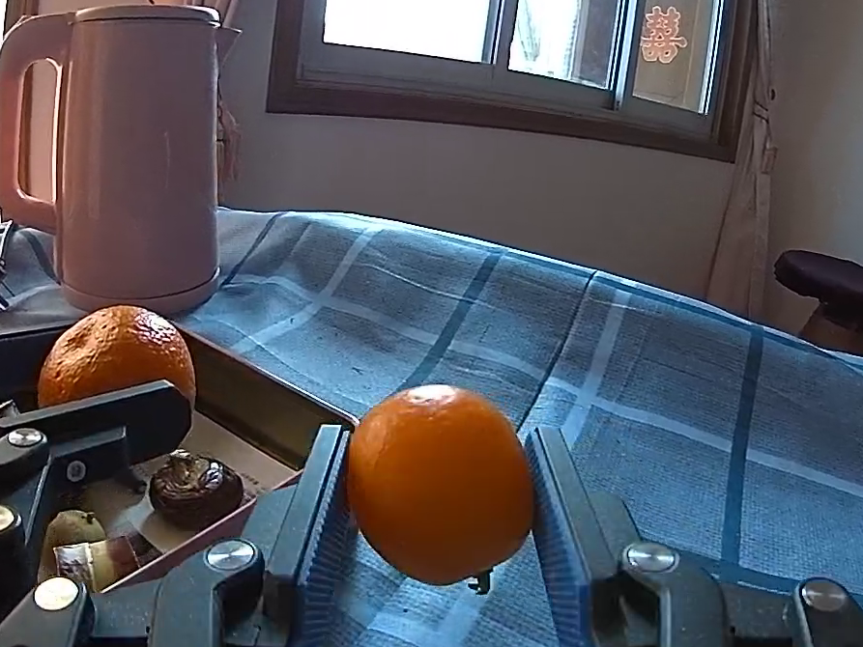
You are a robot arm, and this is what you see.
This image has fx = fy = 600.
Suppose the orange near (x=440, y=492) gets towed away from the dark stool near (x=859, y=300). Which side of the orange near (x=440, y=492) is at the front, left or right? left
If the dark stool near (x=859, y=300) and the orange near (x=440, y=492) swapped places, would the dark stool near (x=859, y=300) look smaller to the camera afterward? no
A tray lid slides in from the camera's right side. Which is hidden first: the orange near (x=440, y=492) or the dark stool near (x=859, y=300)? the dark stool
